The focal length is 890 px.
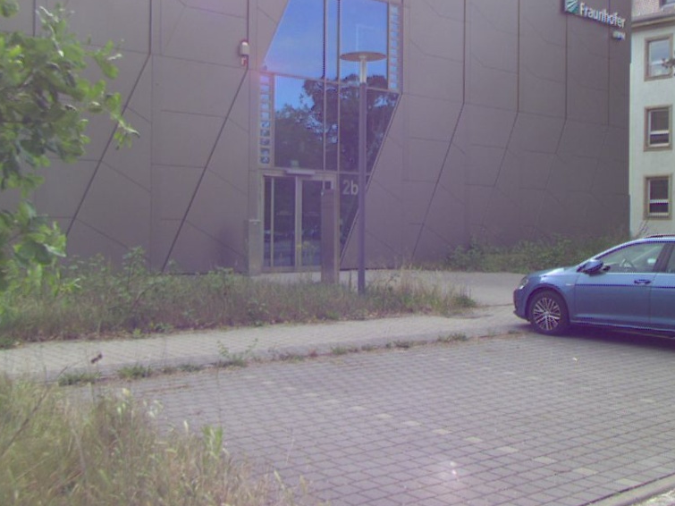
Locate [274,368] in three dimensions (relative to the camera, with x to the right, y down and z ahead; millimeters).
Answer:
(-669, 1159, 9297)

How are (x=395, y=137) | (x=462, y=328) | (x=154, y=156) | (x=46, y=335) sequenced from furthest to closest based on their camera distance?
(x=395, y=137) > (x=154, y=156) > (x=462, y=328) > (x=46, y=335)

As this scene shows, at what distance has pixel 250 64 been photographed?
21.8 m

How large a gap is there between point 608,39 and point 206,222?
1857cm

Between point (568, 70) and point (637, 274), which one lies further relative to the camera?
point (568, 70)

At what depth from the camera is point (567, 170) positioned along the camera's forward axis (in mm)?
30862

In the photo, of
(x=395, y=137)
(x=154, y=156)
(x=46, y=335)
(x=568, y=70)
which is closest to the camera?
(x=46, y=335)

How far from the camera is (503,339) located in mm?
11910

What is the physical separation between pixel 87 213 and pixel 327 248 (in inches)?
206

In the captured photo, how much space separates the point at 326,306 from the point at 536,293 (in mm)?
3162

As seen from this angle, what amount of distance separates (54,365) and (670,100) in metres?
42.0

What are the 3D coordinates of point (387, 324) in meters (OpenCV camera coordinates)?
(0.73, 1.00, 12.98)

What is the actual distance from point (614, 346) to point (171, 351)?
5709mm

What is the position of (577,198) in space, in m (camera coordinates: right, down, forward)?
(8.45, -1.84, 31.47)

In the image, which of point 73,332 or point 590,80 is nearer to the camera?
point 73,332

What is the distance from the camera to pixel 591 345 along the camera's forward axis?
11.7m

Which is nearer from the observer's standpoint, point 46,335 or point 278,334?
point 46,335

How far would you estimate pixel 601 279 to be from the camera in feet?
40.0

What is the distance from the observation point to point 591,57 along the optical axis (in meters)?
31.8

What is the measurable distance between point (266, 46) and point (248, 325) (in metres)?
11.3

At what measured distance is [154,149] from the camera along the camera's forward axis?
20.0 m

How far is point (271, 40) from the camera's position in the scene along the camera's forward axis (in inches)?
873

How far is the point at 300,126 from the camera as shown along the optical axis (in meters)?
49.9
